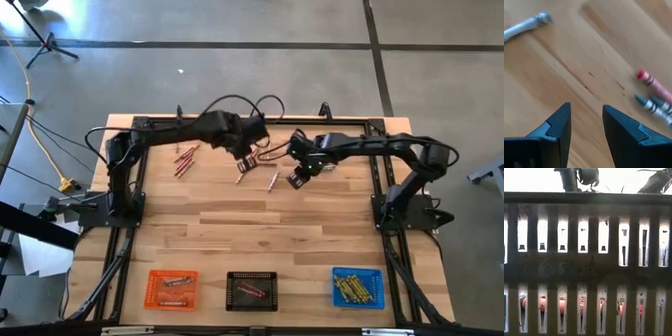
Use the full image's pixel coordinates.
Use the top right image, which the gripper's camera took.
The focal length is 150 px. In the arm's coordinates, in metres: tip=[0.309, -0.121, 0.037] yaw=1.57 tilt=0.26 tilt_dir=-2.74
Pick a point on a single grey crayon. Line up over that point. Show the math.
Single grey crayon: pixel (509, 32)
Spot straight below the gripper: (591, 97)
Error right in the picture: about -0.078 m
Error up in the picture: about 0.063 m
Picture right, in the arm's axes = (cos(yaw), sin(yaw)) = (cos(1.57), sin(1.57)) = (0.001, 1.000)
Picture up, in the arm's axes = (-sin(yaw), cos(yaw)) = (-1.000, 0.001)
Move = error right * picture right + error up * picture up = -0.078 * (0.001, 1.000) + 0.063 * (-1.000, 0.001) = (-0.063, -0.078) m
Goal = tip + move = (0.309, -0.121) + (-0.063, -0.078) = (0.246, -0.199) m
Distance to move = sqrt((-0.063)^2 + (-0.078)^2) = 0.100 m
Lined up before moving (within 0.02 m)? 0.100 >= 0.02, so no
